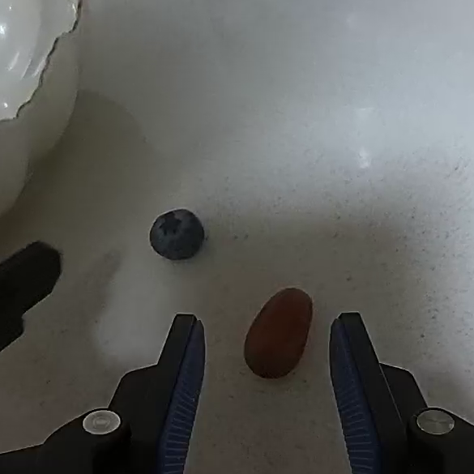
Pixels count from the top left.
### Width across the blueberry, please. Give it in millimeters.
22

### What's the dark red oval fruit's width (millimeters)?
20

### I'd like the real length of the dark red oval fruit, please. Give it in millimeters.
32

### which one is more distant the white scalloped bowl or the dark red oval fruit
white scalloped bowl

